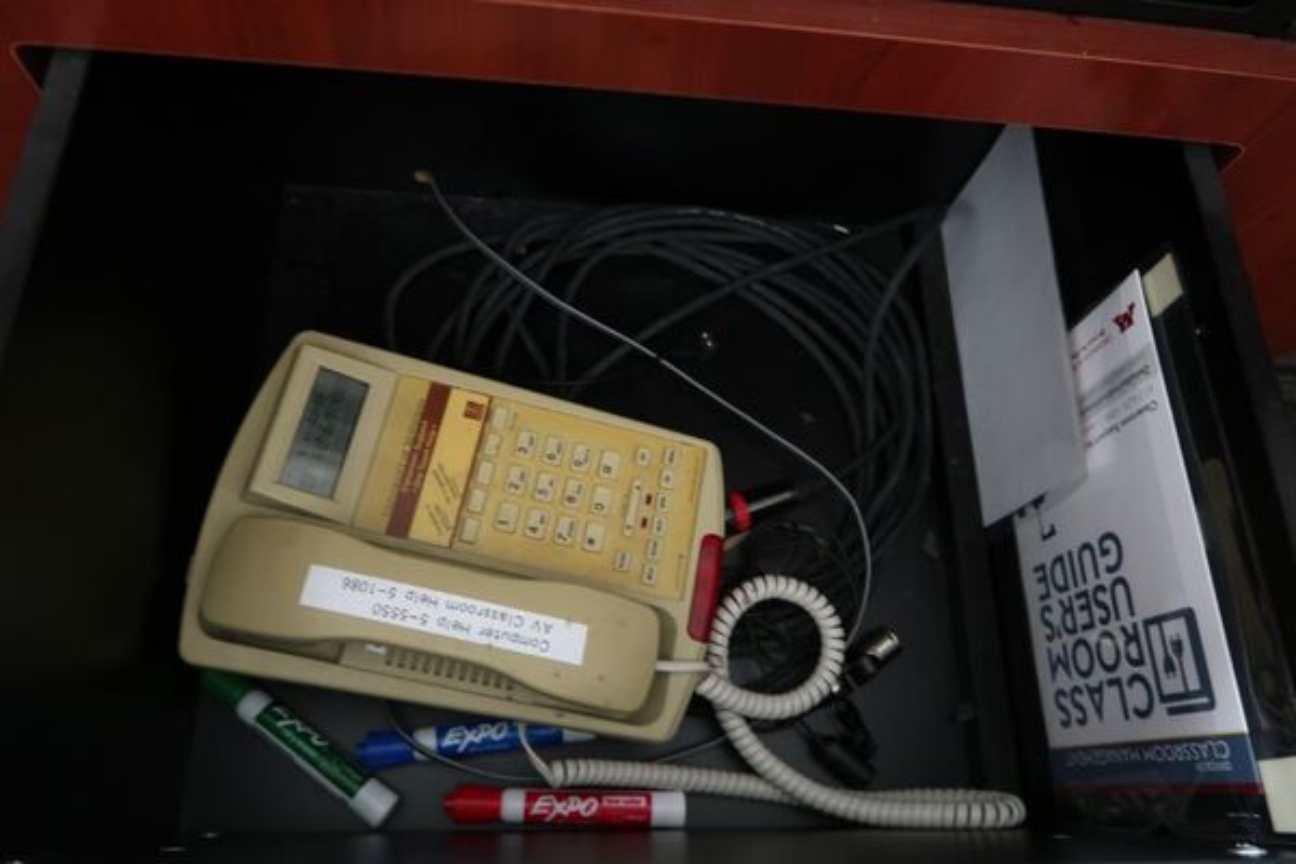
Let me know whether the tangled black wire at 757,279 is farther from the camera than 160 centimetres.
No.

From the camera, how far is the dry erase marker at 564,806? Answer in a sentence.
The estimated depth of the dry erase marker at 564,806 from the camera is 59.3 centimetres.

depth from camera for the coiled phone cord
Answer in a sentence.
By my estimate, the coiled phone cord is 61.3 centimetres from the camera.

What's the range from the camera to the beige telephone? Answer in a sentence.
The beige telephone sits 57.5 centimetres from the camera.

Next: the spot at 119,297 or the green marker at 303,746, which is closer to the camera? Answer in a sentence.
Of the two, the spot at 119,297 and the green marker at 303,746, the one nearest the camera is the spot at 119,297.

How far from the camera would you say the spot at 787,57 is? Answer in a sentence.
Relative to the camera, the spot at 787,57 sits at a depth of 48.7 centimetres.

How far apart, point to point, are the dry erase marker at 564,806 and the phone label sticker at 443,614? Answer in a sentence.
The distance from the dry erase marker at 564,806 to the phone label sticker at 443,614 is 12.8 centimetres.

